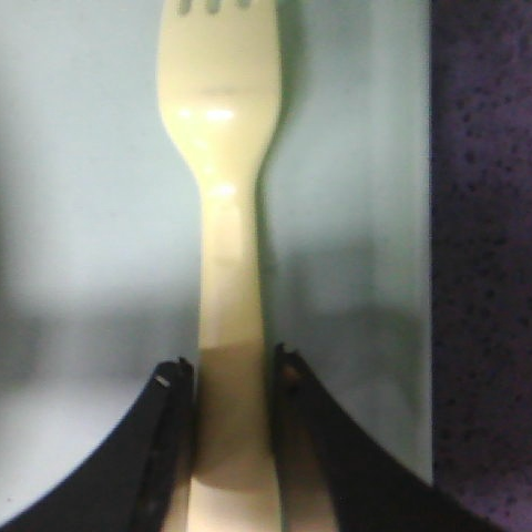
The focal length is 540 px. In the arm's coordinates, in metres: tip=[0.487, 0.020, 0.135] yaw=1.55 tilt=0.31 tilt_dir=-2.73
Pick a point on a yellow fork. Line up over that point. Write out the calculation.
Yellow fork: pixel (218, 49)
Spot straight below the gripper: (235, 403)
Gap right in the image ≈ -0.002 m
Gap up in the image ≈ 0.074 m
Image right, in the arm's axes = (cos(yaw), sin(yaw)) = (cos(1.55), sin(1.55)) = (0.021, 1.000)
Image up, in the arm's axes = (-sin(yaw), cos(yaw)) = (-1.000, 0.021)
Move = gap right × image right + gap up × image up = -0.002 × (0.021, 1.000) + 0.074 × (-1.000, 0.021) = (-0.074, 0.000) m
Target = tip + move = (0.487, 0.020) + (-0.074, 0.000) = (0.413, 0.020) m
Distance to move = √((-0.074)² + 0.000²) = 0.074 m
Lined up before the move (within 0.02 m)? 0.074 ≥ 0.02, so no
